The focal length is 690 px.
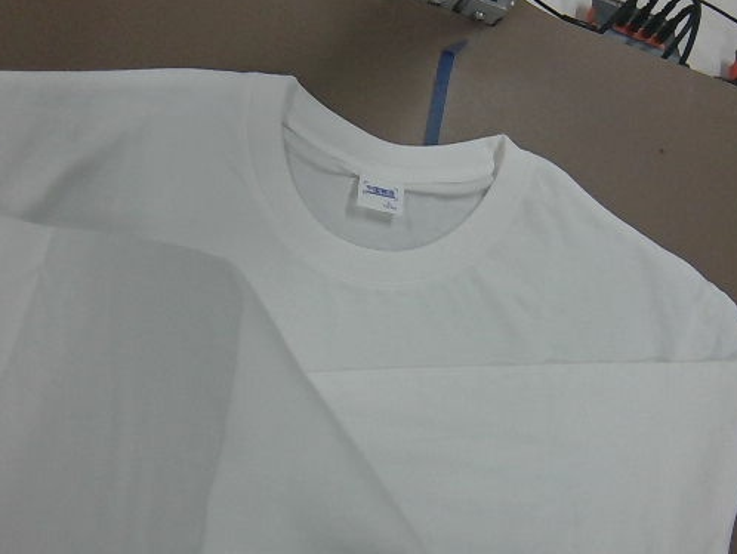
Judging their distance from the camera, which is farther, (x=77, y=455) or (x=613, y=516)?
(x=613, y=516)

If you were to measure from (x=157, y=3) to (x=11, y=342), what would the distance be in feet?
0.718

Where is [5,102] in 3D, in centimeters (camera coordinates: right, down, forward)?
(-19.6, -9.4, 38.4)

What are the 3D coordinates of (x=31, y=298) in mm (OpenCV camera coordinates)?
(-162, 11, 340)

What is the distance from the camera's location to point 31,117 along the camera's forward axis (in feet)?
1.269

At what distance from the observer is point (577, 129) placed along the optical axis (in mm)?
499

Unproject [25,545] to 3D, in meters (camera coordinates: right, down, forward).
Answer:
(-0.144, 0.113, 0.293)

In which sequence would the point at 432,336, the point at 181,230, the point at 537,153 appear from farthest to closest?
the point at 537,153 > the point at 432,336 > the point at 181,230

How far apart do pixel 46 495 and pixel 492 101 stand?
361 mm

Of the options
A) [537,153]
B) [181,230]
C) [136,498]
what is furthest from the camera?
[537,153]

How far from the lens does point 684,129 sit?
530mm

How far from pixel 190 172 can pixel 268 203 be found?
48mm

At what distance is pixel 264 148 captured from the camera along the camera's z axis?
42.5 cm

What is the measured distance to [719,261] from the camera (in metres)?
0.516

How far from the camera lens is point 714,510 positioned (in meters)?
0.467

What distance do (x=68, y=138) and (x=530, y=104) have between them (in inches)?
11.87

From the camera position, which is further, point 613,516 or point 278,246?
point 613,516

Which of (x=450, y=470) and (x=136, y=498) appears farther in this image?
(x=450, y=470)

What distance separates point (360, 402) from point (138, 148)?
194 millimetres

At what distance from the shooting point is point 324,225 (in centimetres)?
42.7

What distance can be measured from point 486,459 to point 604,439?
0.296 ft

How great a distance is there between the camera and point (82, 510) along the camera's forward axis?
0.979ft

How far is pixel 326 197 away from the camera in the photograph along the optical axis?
16.96 inches
